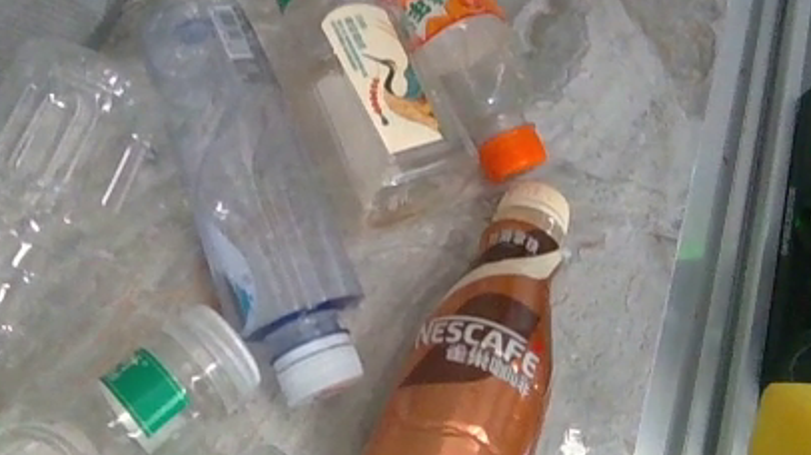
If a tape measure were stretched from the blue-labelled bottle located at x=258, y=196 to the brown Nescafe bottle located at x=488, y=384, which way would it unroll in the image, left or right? right
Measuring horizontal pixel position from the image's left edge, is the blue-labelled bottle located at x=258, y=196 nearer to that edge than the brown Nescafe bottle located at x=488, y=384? yes
